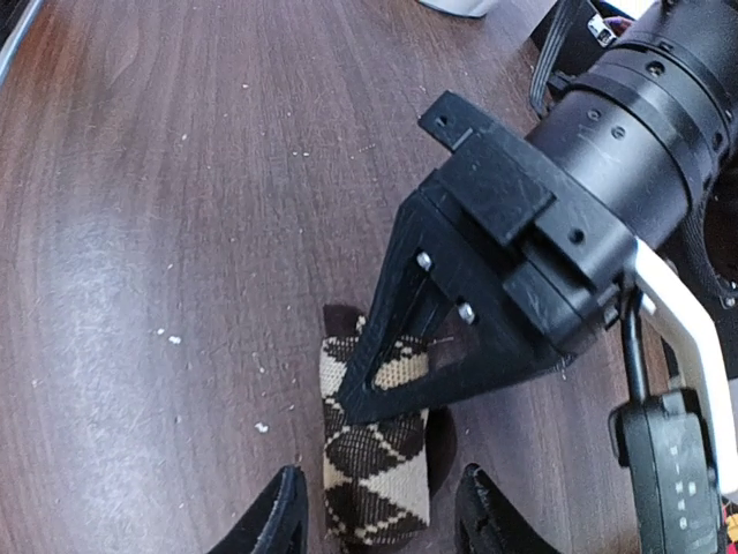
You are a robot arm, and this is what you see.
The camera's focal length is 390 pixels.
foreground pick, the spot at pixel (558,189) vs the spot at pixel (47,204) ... the spot at pixel (558,189)
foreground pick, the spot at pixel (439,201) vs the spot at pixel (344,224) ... the spot at pixel (439,201)
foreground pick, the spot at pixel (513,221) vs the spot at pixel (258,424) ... the spot at pixel (513,221)
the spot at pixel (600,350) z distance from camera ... 214 mm
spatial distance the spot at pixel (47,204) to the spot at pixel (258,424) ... 145 mm
